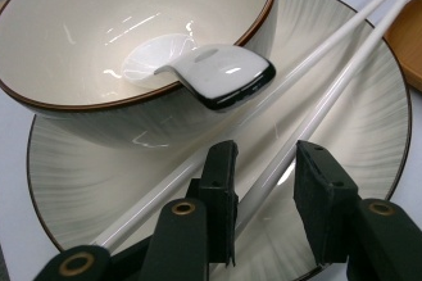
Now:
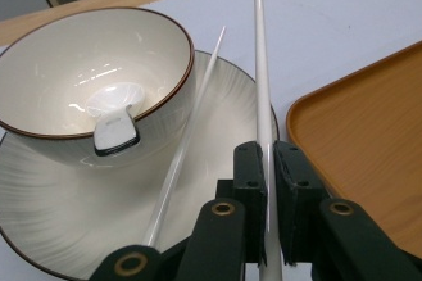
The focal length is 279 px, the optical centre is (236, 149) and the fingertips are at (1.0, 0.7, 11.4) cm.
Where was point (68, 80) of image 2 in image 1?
[96, 38]
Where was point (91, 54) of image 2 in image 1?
out of view
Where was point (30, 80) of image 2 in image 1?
[46, 40]
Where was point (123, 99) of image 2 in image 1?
[168, 56]
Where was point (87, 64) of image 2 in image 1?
[117, 13]
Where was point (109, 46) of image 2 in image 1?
out of view
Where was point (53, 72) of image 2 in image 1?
[73, 28]
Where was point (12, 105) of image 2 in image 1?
[27, 73]
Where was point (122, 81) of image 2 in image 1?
[164, 33]
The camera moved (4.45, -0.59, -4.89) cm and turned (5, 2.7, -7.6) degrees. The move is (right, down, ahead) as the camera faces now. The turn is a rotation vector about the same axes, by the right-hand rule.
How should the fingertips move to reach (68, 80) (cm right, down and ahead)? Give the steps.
Same point in image 1: (96, 38)
Lens distortion: small
With the camera's turn undone = (96, 38) rotated by (-5, -2.7, 7.6) degrees = (99, 45)
Parallax in y = 45 - 80 = -35 px
Pixels from centre = 45 - 149 = -104 px
Depth = (focal length * move down - pixels from centre * move ahead) / parallax = (279 * (-0.59) - (-104) * (-4.89)) / (-35) = (-164.61 - 508.56) / (-35) = -673.17 / (-35) = 19.2 cm
Right of the camera = (x - centre x) * depth / focal length = (68 - 236) * 19.2 / 279 = -11.6 cm
Down from the camera = (y - centre y) * depth / focal length = (80 - 149) * 19.2 / 279 = -4.7 cm
Offset = (right, down, depth) - fingertips = (-11.6, -4.7, 19.2) - (1.0, 0.7, 11.4) = (-12.6, -5.4, 7.8) cm
Between the fingers? no
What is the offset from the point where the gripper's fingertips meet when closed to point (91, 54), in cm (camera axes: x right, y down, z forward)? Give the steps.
Same point in image 1: out of view, so can't triangulate
Depth: about 19.2 cm
Right of the camera = (x - centre x) * depth / focal length = (91 - 236) * 19.2 / 279 = -10.0 cm
Down from the camera = (y - centre y) * depth / focal length = (54 - 149) * 19.2 / 279 = -6.5 cm
Offset = (right, down, depth) - fingertips = (-10.0, -6.5, 19.2) - (1.0, 0.7, 11.4) = (-11.0, -7.2, 7.8) cm
Between the fingers? no
